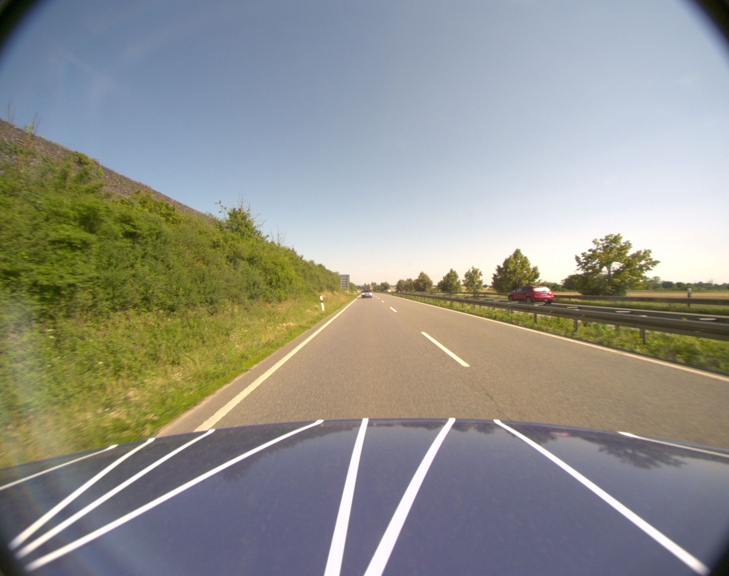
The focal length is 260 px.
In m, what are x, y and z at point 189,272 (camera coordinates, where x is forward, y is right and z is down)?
(10.86, -7.49, -0.75)

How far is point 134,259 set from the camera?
7.78m

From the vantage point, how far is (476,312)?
15816 mm

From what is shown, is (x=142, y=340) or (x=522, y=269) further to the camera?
(x=522, y=269)

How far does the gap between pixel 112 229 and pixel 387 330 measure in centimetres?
925

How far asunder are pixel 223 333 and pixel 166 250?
3726 mm

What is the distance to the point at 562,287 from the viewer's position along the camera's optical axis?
63.2ft

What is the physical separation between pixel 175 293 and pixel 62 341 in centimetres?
333

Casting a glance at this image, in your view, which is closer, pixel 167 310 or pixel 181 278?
pixel 167 310

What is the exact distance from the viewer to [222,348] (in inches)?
313

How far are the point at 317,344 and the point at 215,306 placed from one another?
5336mm

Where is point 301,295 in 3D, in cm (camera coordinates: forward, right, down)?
(2182, -553, 42)

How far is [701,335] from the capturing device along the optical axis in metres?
4.95

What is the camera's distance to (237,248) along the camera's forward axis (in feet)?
47.0

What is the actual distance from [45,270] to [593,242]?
111 feet

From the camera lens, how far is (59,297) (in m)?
5.29

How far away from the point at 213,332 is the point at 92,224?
14.4 ft

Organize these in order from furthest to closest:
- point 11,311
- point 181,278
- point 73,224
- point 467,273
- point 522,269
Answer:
1. point 467,273
2. point 522,269
3. point 181,278
4. point 73,224
5. point 11,311

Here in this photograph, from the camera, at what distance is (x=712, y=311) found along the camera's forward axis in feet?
41.4

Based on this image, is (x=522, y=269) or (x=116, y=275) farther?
(x=522, y=269)

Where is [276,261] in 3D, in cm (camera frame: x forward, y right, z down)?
(1844, -648, -212)

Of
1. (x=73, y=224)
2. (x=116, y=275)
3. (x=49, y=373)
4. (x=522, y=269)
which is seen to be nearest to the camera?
(x=49, y=373)

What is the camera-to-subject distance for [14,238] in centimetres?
496
